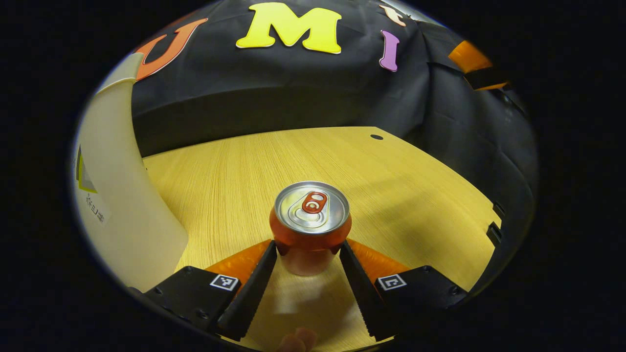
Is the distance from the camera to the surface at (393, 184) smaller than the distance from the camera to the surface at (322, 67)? Yes.
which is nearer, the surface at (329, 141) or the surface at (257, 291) The surface at (257, 291).
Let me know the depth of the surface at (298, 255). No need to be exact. 106 mm.
